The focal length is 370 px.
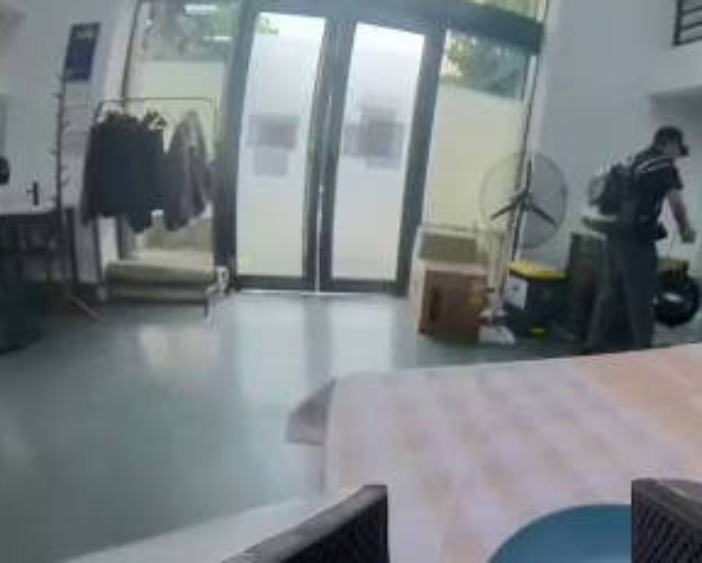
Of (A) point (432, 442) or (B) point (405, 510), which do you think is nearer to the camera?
(B) point (405, 510)

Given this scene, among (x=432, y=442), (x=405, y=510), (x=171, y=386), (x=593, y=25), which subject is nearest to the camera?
(x=405, y=510)

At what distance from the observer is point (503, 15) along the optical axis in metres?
2.730

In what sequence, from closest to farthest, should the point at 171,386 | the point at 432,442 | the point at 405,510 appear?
1. the point at 405,510
2. the point at 432,442
3. the point at 171,386

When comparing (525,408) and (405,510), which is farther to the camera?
(525,408)

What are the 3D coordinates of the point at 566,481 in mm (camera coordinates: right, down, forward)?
(205, 209, 301)

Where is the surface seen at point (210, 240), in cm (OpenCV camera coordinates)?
(-112.9, -32.9, 315.1)

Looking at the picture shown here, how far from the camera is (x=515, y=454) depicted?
0.353 m

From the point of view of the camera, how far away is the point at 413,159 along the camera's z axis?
3.143 metres

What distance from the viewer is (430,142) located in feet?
10.240

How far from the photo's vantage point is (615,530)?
0.670 ft

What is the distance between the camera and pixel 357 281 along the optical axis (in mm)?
3420

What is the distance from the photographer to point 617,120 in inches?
104.33

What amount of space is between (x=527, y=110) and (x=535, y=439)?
341.5 centimetres

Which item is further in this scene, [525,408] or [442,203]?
[442,203]

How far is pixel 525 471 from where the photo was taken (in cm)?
32.6

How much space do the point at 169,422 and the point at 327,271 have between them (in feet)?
6.542

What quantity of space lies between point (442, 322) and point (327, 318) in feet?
2.821

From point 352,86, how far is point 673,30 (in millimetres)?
3210

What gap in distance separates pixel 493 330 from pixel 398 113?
198.5 cm

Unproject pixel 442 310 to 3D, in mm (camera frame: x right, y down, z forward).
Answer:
(642, 209, 2626)

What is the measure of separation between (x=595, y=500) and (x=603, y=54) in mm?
3741

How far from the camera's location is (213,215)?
313.1cm
